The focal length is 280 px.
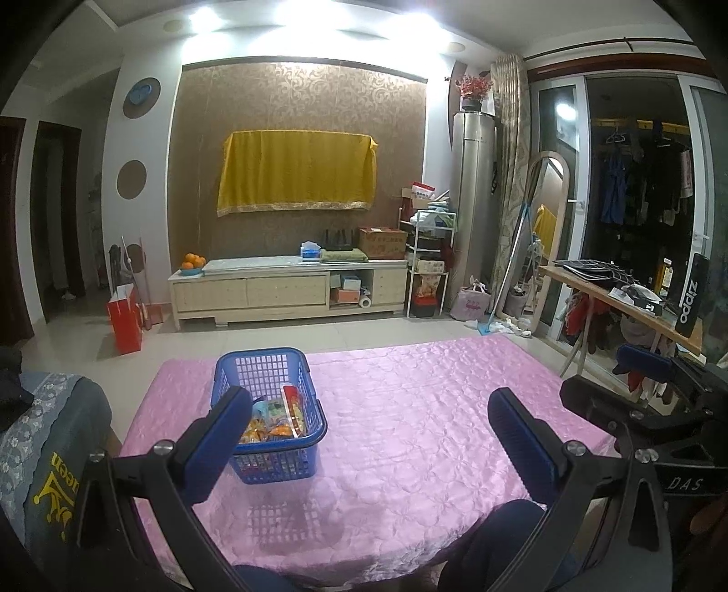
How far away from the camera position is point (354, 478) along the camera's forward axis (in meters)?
0.404

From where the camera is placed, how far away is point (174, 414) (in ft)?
1.524

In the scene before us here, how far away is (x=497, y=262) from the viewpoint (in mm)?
2095

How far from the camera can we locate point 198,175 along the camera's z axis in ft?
5.204

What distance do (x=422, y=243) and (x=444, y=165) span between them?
83.4 centimetres

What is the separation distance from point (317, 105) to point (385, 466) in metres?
2.202

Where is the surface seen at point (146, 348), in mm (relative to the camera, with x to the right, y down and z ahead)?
(-1412, 273, 1345)

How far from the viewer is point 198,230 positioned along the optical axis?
1.740 m

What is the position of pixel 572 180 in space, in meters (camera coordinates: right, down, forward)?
(1.522, -0.935, 1.523)

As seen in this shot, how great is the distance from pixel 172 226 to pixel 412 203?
183.5cm

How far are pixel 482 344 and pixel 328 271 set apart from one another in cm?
120.4

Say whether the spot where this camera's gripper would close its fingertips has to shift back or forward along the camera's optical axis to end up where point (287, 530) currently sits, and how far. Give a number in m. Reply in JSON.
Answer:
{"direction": "forward", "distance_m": 0.163}

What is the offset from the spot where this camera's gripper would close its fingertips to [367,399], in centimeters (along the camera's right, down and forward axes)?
(-0.2, 17.7, 47.8)

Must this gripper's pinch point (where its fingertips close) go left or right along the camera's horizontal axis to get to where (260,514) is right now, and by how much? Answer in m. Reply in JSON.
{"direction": "left", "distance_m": 0.163}

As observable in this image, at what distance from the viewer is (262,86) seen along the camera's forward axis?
4.846 ft

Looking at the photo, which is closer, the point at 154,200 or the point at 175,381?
the point at 175,381

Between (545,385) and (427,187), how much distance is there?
1793 millimetres

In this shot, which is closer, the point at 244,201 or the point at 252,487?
the point at 252,487

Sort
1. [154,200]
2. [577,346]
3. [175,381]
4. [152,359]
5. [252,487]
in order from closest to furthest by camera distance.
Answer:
1. [252,487]
2. [175,381]
3. [577,346]
4. [152,359]
5. [154,200]

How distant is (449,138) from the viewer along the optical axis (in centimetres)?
205.8

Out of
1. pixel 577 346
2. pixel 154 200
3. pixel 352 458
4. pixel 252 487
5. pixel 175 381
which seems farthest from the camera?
pixel 154 200

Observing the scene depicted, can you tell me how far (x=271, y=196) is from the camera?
1.763 metres

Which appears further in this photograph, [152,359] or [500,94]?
[500,94]

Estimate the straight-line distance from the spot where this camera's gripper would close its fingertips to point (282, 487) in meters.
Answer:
0.378

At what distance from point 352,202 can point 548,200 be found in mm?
1698

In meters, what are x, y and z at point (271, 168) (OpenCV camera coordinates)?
(-0.675, -0.951, 1.686)

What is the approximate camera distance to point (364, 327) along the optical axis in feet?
6.221
